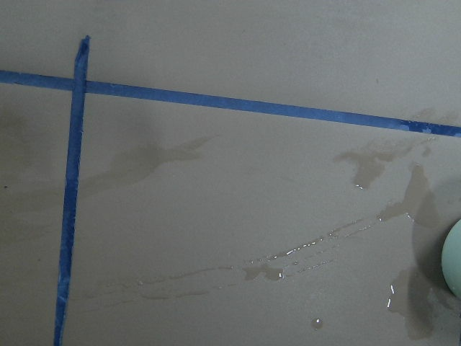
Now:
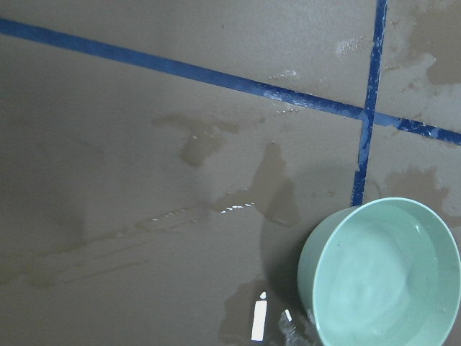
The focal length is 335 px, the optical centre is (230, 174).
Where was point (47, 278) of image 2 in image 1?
[275, 274]
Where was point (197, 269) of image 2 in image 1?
[370, 262]
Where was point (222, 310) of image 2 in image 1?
[388, 290]
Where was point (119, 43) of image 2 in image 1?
[308, 105]
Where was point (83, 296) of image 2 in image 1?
[297, 285]
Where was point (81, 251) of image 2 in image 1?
[294, 255]
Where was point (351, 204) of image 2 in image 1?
out of view
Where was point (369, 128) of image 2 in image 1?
out of view
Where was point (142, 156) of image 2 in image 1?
[328, 185]
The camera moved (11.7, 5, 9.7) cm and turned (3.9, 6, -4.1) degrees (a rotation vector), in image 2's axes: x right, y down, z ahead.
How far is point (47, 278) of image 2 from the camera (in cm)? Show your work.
Match in image 1: (275, 274)
Lens distortion: small
Corrected for the turn = (275, 274) rotated by (-3.9, -6, 4.1) degrees = (232, 300)
Parallax in x = 232 - 47 = 185 px
Pixels from centre = 232 - 230 = 2 px
Depth = (focal length * move right - pixels from centre * move ahead) / parallax = (335 * 11.7 - 2 * 9.7) / 185 = (3919.5 - 19.4) / 185 = 3900.1 / 185 = 21.1 cm
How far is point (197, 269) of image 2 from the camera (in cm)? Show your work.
Match in image 1: (370, 262)
Lens distortion: small
Corrected for the turn = (370, 262) rotated by (-3.9, -6, 4.1) degrees = (326, 292)
Parallax in x = 326 - 197 = 129 px
Pixels from centre = 326 - 230 = 96 px
Depth = (focal length * move right - pixels from centre * move ahead) / parallax = (335 * 11.7 - 96 * 9.7) / 129 = (3919.5 - 931.2) / 129 = 2988.3 / 129 = 23.2 cm
